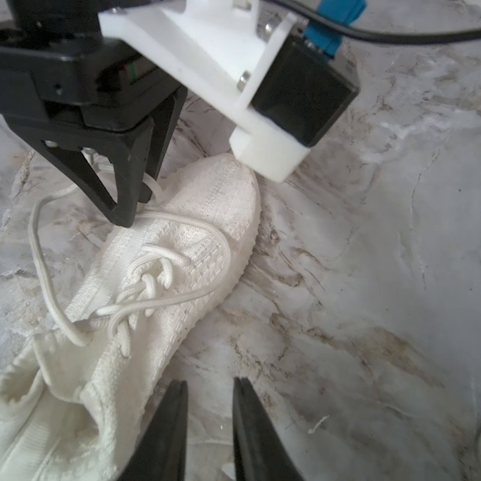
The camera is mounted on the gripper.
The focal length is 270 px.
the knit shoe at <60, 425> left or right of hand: Left
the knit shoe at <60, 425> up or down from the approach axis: Down
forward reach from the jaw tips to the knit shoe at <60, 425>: 1.1cm
